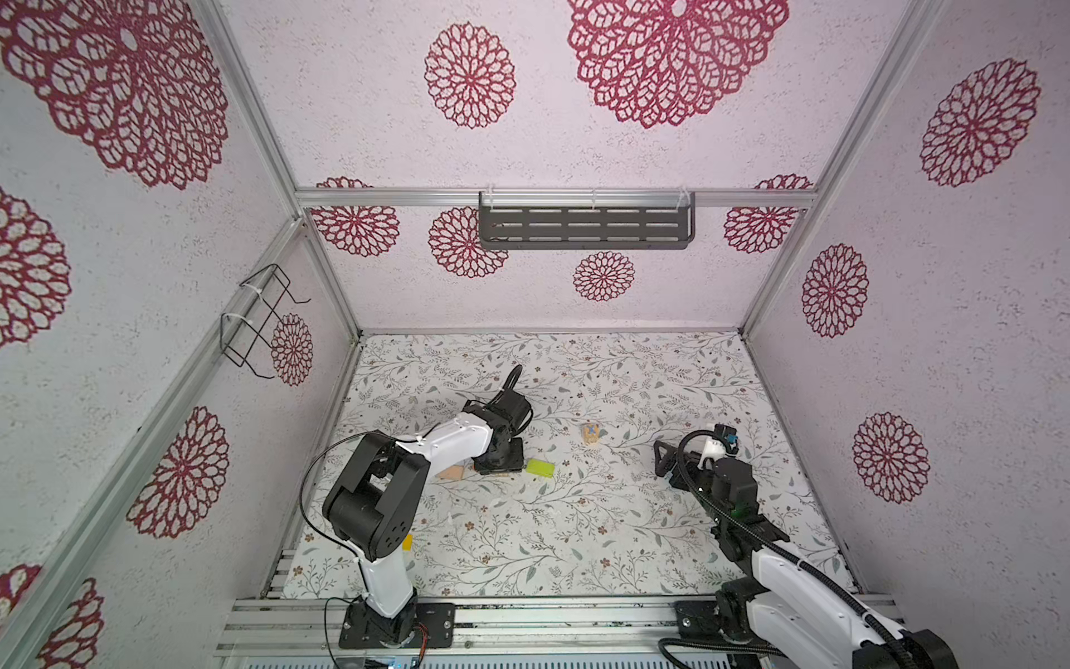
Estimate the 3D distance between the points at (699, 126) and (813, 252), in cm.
43.3
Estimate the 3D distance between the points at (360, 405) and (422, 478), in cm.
65.6
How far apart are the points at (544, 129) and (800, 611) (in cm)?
92.7
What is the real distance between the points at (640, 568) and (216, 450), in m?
0.822
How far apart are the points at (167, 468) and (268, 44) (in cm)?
74.9
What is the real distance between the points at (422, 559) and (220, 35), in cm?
101.0
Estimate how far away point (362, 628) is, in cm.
74.6
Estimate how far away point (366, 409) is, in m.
1.071
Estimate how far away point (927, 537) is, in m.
0.718
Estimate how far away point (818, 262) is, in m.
0.989
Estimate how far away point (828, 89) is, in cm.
80.4
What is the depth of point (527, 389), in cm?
110.6
